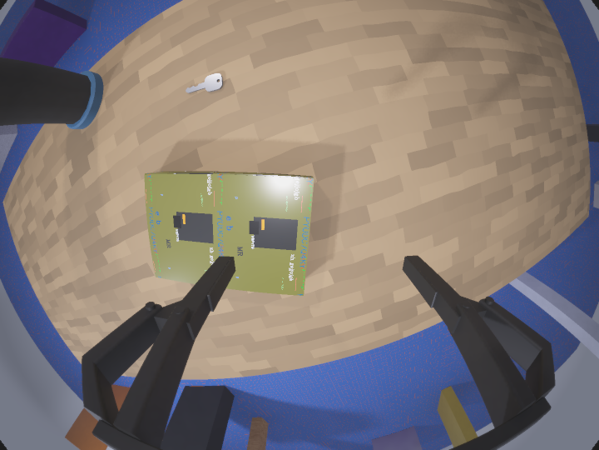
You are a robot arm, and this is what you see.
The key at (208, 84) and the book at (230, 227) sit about 16 centimetres from each other.
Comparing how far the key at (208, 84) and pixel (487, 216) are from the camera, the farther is pixel (487, 216).
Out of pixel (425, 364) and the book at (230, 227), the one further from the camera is pixel (425, 364).
